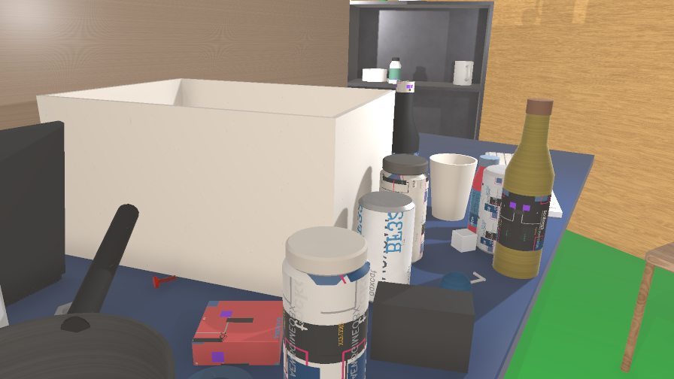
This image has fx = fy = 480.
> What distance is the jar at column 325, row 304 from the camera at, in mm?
356 millimeters
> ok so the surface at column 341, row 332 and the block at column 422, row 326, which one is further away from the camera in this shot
the block at column 422, row 326
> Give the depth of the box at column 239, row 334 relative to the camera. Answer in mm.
458 millimeters
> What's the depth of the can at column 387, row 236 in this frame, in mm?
534 millimeters
